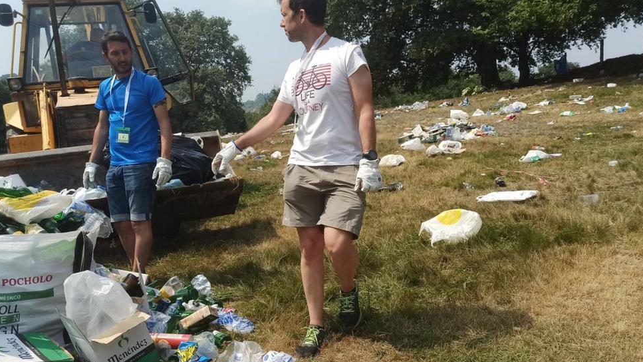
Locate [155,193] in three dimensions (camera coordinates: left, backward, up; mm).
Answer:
(1171, -4067, -92)

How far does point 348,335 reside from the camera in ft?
9.63

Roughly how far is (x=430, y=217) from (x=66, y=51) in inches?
162

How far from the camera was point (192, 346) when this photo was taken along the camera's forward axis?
2.72 metres

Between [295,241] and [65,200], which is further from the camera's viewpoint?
[295,241]

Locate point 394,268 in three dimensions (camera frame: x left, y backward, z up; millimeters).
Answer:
(-479, -3717, -572)

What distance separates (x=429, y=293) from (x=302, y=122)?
1327 millimetres

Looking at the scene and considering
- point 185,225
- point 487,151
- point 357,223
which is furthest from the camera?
point 487,151

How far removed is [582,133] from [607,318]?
20.3 ft

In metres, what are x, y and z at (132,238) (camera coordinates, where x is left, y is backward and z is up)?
(1.30, -3.94, -0.40)

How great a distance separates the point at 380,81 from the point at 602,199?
22.4 metres

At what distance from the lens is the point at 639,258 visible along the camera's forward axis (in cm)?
354

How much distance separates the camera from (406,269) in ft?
12.0

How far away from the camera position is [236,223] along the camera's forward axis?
18.3 ft

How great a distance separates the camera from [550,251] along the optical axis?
377 centimetres

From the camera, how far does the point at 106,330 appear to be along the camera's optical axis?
249cm

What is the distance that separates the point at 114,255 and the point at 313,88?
2827 mm

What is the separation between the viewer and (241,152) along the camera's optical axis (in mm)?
3077

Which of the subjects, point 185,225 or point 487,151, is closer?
point 185,225

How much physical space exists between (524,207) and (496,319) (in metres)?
1.97

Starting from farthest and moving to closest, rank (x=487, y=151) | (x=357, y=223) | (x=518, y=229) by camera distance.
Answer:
(x=487, y=151) > (x=518, y=229) > (x=357, y=223)

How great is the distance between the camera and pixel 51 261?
2.72m

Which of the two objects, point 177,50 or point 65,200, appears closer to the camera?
point 65,200
